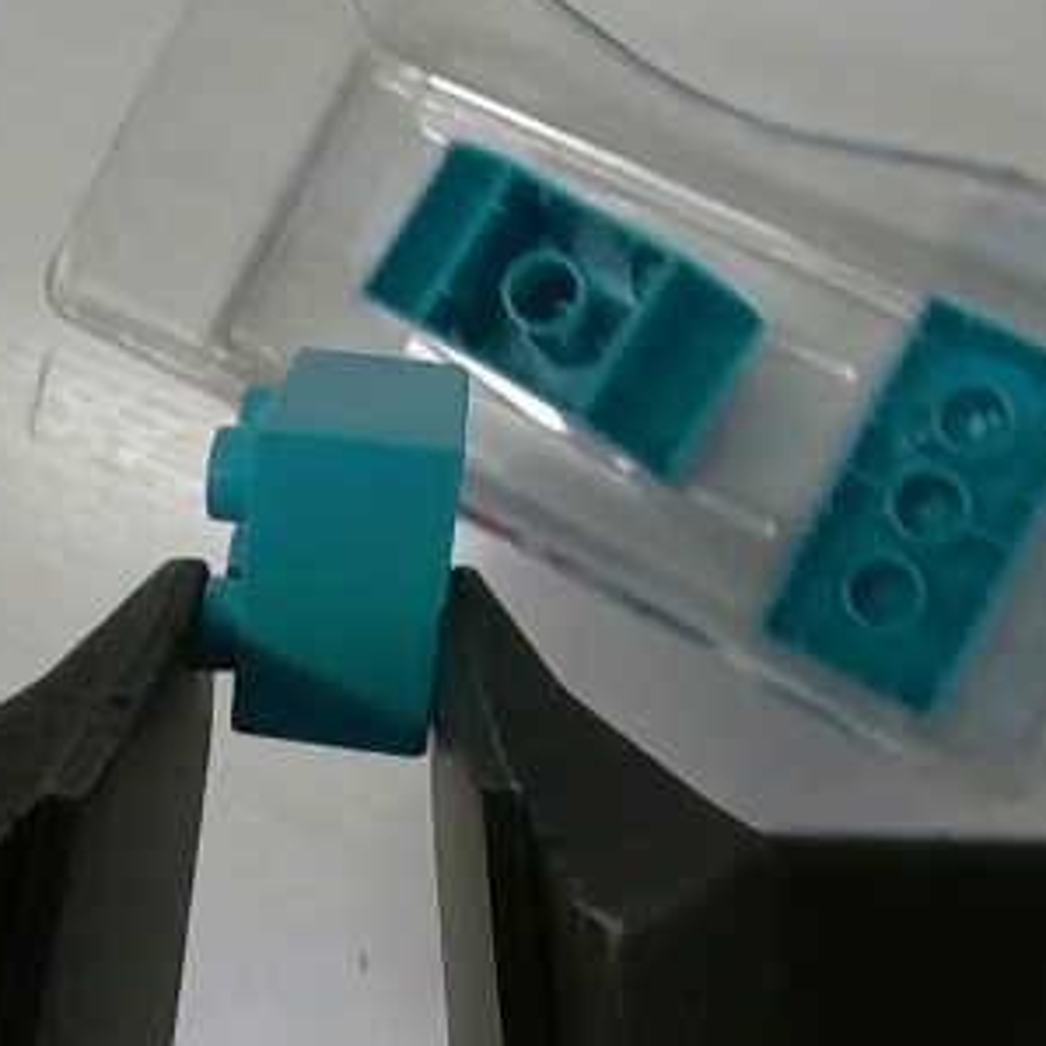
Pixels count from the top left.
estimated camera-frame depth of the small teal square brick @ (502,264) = 22.4 cm.
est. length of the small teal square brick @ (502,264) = 6.0 cm.
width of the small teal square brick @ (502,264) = 3.0 cm.
